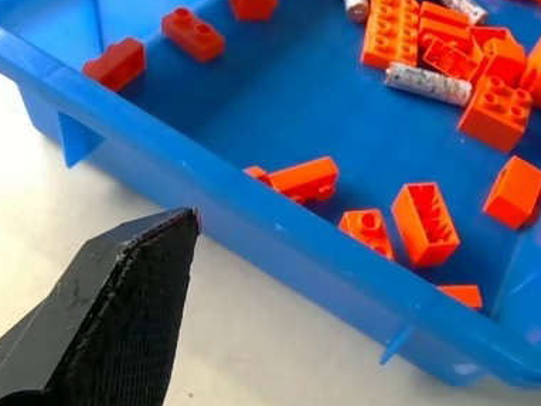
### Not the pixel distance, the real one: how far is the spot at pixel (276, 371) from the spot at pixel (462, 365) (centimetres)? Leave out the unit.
6.4

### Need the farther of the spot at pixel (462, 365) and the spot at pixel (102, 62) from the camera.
spot at pixel (102, 62)

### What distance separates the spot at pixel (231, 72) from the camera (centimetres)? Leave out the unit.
27.3

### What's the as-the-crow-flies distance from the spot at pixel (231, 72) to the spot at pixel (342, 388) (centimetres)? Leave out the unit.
15.6

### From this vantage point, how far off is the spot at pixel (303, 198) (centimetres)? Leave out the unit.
23.0

